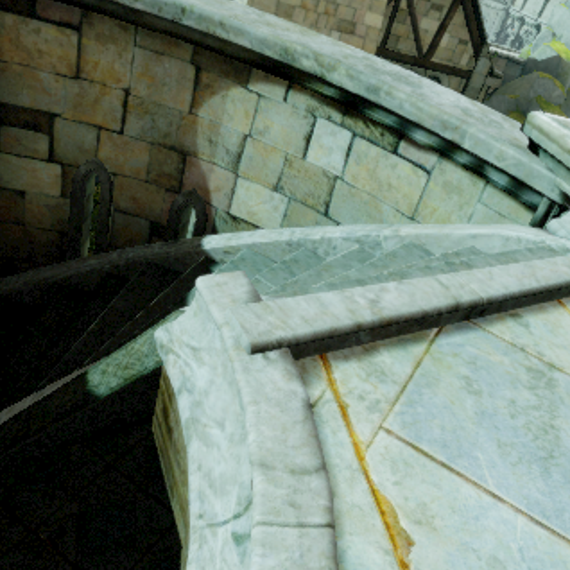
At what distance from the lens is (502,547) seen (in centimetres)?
135

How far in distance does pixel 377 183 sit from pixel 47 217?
10.9ft

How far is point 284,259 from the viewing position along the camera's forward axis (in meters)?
4.54

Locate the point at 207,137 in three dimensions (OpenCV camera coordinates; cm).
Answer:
(-68, -134, 518)

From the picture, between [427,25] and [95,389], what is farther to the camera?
[427,25]

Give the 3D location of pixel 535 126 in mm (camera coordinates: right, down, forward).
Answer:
(1677, -1065, 3630)

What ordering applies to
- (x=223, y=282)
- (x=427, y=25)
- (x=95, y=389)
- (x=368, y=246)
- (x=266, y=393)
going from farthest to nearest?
(x=427, y=25) → (x=368, y=246) → (x=95, y=389) → (x=223, y=282) → (x=266, y=393)

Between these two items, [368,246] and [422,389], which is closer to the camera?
[422,389]

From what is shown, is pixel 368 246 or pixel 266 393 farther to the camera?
pixel 368 246

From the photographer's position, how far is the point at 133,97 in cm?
513

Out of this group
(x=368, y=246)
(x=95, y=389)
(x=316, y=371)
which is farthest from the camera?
(x=368, y=246)

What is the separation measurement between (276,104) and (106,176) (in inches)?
72.1

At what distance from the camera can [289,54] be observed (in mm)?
4424

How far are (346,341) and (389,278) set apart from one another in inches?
31.3

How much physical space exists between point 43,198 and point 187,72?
194 cm

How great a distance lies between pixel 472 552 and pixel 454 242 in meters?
2.77

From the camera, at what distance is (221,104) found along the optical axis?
499 centimetres

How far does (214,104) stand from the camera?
501cm

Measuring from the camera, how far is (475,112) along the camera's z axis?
424 centimetres

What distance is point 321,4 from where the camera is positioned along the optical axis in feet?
49.8

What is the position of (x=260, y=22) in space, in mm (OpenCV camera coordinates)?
(-188, -2196, 4702)

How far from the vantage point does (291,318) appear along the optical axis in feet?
5.54

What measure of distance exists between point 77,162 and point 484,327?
454cm
